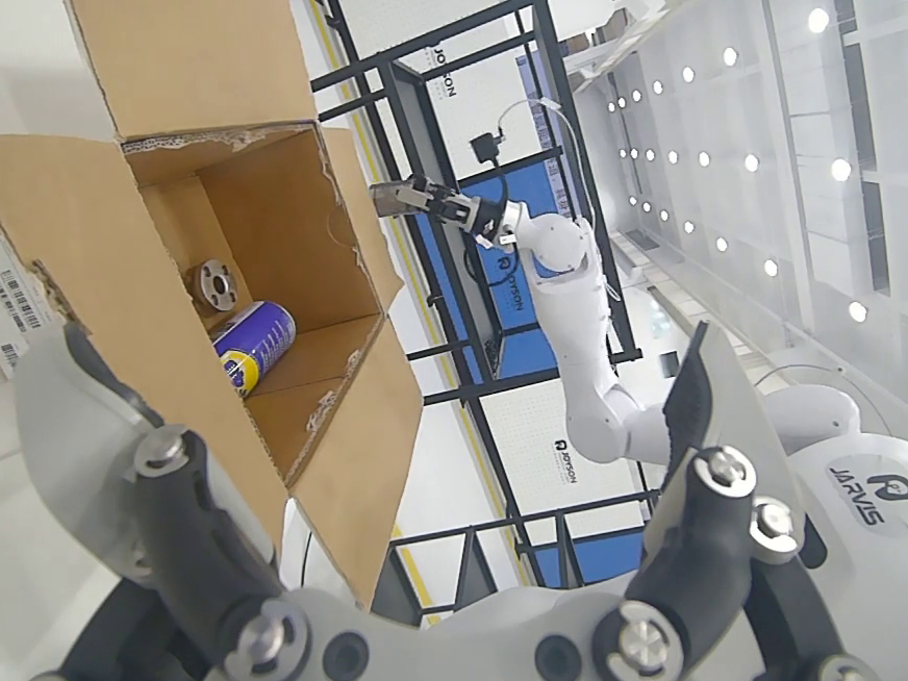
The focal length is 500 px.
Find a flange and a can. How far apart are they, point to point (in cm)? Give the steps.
Flange: at (211, 283), depth ≈ 49.9 cm
Can: at (255, 338), depth ≈ 48.4 cm
Offset across the image ≈ 7.4 cm
Depth offset = 49.9 - 48.4 = 1.5 cm
Distance = √(offset across the image² + depth offset²) = √(7.4² + 1.5²) = 7.6 cm
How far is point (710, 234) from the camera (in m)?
5.980
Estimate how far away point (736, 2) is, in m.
4.603
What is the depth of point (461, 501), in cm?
316.3
